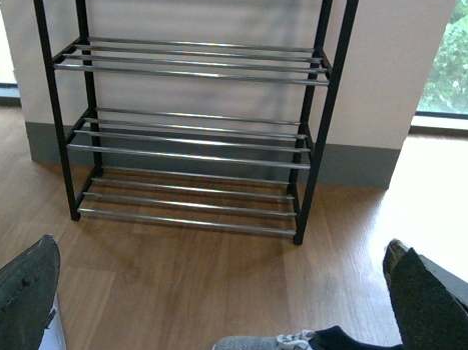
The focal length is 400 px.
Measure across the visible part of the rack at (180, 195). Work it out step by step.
Physical size ≈ 48.4 cm
Opposite edges: (47, 82), (339, 82)
Size in the image = 339 - 47 = 292 px
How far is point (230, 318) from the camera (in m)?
0.654
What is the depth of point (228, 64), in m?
0.796
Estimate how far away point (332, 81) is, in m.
0.599
